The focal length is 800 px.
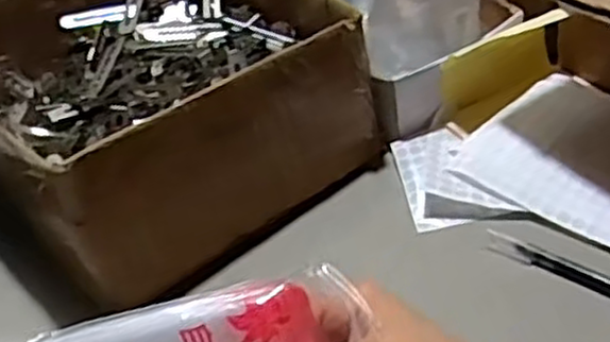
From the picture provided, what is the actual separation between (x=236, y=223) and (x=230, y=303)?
0.22 meters

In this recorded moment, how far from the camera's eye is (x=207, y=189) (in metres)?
0.55

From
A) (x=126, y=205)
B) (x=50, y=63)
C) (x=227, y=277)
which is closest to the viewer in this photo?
(x=126, y=205)

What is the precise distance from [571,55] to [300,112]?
249 mm

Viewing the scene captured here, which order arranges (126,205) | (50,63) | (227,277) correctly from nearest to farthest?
(126,205)
(227,277)
(50,63)

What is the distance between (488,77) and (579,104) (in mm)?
80

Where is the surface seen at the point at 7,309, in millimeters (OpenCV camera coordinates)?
(-201, 94, 581)

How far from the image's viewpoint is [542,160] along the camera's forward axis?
57.6 cm

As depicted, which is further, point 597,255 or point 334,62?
point 334,62

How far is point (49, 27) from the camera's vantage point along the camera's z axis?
751 millimetres

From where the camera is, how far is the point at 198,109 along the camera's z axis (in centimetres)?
52.2

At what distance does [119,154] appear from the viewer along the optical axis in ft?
1.64

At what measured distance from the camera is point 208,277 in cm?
56.6

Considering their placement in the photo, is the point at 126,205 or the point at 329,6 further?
the point at 329,6

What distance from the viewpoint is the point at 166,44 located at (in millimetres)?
690

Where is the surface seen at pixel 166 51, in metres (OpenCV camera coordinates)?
(-0.115, -0.101, 0.682)

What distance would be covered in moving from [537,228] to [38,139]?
413 millimetres

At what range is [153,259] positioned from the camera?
1.761ft

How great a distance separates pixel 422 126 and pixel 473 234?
0.12 meters

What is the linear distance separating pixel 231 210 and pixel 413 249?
131 millimetres

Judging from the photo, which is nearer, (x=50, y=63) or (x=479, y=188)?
(x=479, y=188)

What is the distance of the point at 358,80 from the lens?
23.55 inches

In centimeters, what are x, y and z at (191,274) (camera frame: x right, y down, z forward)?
(-7.5, 6.9, 55.6)
